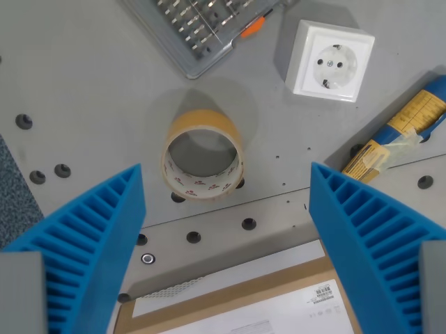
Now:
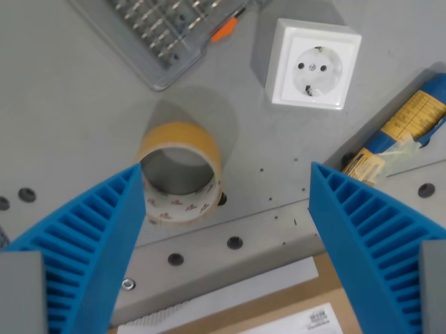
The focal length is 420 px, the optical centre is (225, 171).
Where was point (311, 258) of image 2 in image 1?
[318, 241]
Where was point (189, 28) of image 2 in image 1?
[222, 24]
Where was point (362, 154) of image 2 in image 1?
[370, 145]
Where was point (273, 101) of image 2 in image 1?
[294, 92]
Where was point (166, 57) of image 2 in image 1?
[199, 49]
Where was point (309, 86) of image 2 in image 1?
[326, 80]
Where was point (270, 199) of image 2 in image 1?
[284, 184]
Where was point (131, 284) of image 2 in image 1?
[151, 259]
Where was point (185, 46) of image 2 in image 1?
[217, 40]
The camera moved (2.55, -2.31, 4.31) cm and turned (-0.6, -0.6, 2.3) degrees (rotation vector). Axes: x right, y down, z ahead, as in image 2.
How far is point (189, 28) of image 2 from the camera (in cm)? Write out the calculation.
Same point in image 1: (222, 24)
Lens distortion: small
Corrected for the turn = (222, 24) rotated by (0.6, 0.6, -2.3) degrees = (220, 19)
Disparity in x = 220 - 189 = 31 px
Pixels from centre = 220 - 225 = -5 px
Depth = (focal length · move right - pixels from centre · move ahead) / disparity = (420 · 2.55 - (-5) · 4.31) / 31 = (1071 - (-21.55)) / 31 = 1092.55 / 31 = 35.2 cm
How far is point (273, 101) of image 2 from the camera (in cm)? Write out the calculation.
Same point in image 1: (294, 92)
Lens distortion: small
Corrected for the turn = (294, 92) rotated by (0.6, 0.6, -2.3) degrees = (295, 84)
Disparity in x = 295 - 273 = 22 px
Pixels from centre = 295 - 225 = 70 px
Depth = (focal length · move right - pixels from centre · move ahead) / disparity = (420 · 2.55 - 70 · 4.31) / 22 = (1071 - 301.7) / 22 = 769.3 / 22 = 35.0 cm
